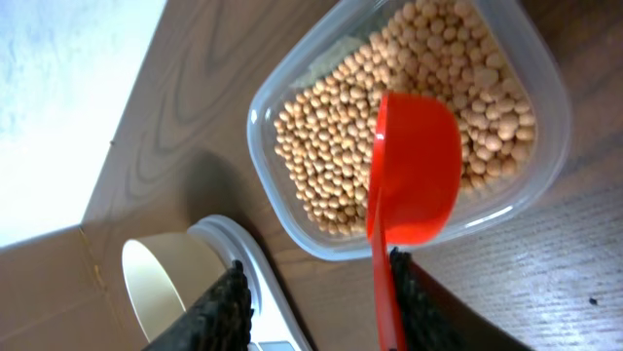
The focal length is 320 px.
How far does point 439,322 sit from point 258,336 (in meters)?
0.355

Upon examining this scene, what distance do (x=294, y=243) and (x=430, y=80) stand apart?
216mm

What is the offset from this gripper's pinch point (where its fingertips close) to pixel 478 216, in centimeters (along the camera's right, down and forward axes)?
(7.4, -1.6, 4.1)

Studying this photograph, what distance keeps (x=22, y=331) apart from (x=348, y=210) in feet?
3.428

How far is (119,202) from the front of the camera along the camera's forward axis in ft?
2.134

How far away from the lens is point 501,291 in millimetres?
199

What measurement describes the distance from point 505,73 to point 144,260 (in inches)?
16.05

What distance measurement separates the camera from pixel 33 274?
2.798ft

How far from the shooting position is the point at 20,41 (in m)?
0.326

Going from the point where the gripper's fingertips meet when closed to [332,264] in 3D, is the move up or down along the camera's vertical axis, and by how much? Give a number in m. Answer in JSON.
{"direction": "down", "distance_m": 0.049}

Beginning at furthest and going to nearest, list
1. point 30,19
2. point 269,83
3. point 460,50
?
point 30,19, point 269,83, point 460,50

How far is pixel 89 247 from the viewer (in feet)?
3.076

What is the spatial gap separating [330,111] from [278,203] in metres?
0.068

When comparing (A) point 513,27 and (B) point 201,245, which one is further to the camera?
(B) point 201,245

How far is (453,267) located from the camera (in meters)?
0.217

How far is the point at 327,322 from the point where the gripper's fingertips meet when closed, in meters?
0.249

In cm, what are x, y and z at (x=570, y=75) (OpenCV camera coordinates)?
(12.9, -4.8, 15.4)

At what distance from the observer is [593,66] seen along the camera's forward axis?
5.84 inches

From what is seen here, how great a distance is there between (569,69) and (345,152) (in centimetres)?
11.9

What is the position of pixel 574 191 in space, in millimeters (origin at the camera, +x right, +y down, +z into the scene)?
(139, 9, 164)

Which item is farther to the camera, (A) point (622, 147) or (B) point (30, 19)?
(B) point (30, 19)

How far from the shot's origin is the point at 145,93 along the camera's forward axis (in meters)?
0.455

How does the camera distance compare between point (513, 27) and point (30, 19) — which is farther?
point (30, 19)

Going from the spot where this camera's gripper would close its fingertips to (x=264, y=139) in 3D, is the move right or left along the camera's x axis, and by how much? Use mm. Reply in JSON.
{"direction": "left", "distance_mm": 29}

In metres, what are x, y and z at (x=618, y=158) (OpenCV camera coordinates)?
(0.148, -0.007, 0.150)

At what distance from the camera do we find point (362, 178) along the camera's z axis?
0.189m

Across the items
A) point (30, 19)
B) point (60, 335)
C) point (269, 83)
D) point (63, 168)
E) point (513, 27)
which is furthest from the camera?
point (60, 335)
